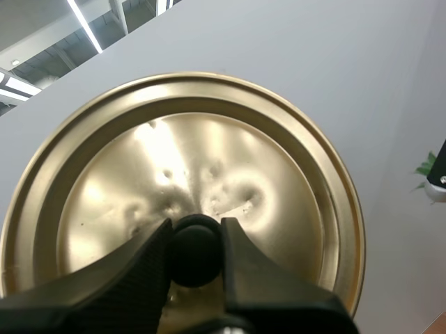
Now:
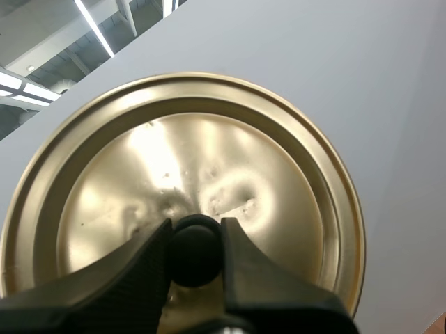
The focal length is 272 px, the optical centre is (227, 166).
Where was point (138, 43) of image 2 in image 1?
[129, 40]
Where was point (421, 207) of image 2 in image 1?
[412, 218]
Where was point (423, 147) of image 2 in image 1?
[414, 158]
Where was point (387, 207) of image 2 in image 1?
[378, 217]
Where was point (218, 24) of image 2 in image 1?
[214, 24]
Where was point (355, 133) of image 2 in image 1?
[349, 142]
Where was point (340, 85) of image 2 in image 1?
[335, 93]
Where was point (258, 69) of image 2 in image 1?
[254, 73]
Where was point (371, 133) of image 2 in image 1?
[365, 142]
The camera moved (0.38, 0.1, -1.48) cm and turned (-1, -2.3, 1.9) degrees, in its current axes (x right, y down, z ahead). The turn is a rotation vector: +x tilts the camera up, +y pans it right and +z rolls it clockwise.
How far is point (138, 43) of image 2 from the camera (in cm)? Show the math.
In image 1: (129, 40)
Lens distortion: small
With the camera's turn undone = (129, 40) rotated by (1, 2.3, -1.9) degrees = (136, 39)
Shift in y = 39 - 43 = -4 px, too small to triangulate
Estimated depth ≈ 37.6 cm
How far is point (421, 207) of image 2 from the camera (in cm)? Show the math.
In image 1: (412, 218)
Lens distortion: small
With the camera's turn undone = (412, 218) rotated by (1, 2.3, -1.9) degrees = (429, 208)
Shift in x = 429 - 421 = 8 px, too small to triangulate
Estimated depth ≈ 53.4 cm
